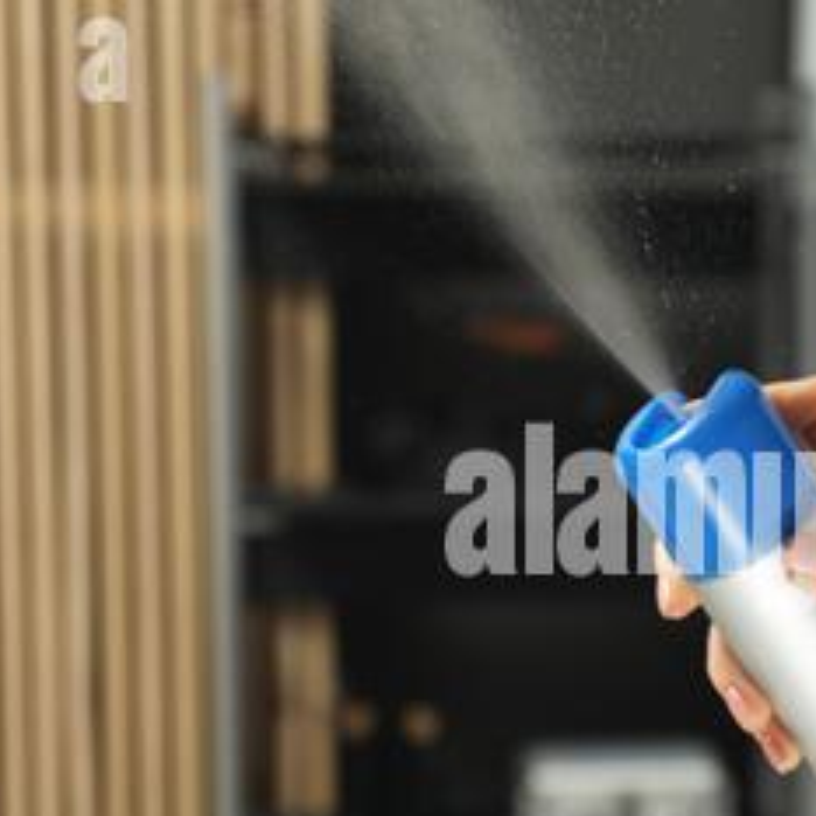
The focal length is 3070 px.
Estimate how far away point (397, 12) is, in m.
1.12
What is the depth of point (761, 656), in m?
0.98
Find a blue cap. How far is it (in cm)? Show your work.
Pixel: (716, 474)
Edge pixels: (649, 404), (782, 541)
Apparent size = √((782 − 649)² + (541 − 404)²) = 191 px
True size ≈ 5.9 cm
Depth = focal length × true size ÷ apparent size = 3070 × 5.9 ÷ 191 = 94.8 cm
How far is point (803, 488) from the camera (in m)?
0.96
